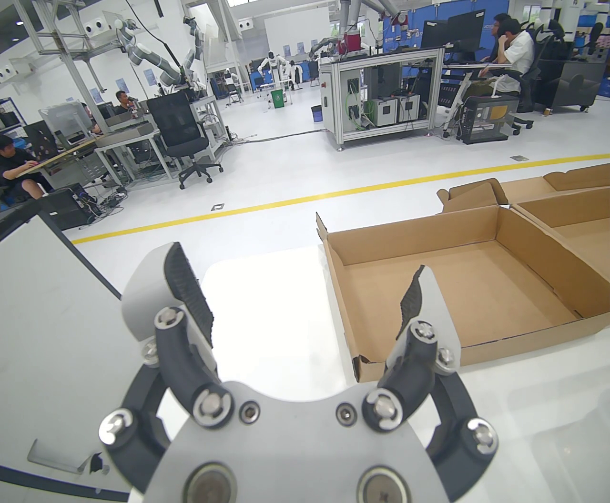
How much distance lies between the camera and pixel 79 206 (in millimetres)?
2540

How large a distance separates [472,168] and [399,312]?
2.439 meters

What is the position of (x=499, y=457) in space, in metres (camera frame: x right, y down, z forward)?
(0.190, 0.191, 0.189)

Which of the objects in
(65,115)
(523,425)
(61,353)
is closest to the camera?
(523,425)

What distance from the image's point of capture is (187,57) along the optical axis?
3448 millimetres

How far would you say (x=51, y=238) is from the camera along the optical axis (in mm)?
379

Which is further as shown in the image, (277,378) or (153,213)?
(153,213)

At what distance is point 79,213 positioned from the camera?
8.440 ft

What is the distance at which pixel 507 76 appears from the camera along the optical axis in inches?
90.56

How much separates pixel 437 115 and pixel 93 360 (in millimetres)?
4068

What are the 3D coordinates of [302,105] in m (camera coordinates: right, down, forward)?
(0.129, -3.320, 4.982)

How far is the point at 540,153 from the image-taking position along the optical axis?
2075mm

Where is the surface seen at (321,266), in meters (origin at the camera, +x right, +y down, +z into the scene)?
(0.047, 0.024, 0.441)

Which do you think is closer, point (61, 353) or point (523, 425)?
point (523, 425)

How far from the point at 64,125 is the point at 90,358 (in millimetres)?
4351

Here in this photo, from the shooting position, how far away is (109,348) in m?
0.472

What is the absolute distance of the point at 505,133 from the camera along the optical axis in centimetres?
248.4

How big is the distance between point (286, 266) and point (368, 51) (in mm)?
3256

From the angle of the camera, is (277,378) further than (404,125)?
No

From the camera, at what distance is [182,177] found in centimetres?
295.3

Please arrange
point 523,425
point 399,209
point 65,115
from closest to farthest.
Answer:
point 523,425 → point 399,209 → point 65,115

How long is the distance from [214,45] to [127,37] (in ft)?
10.477

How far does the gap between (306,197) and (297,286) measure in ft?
5.918
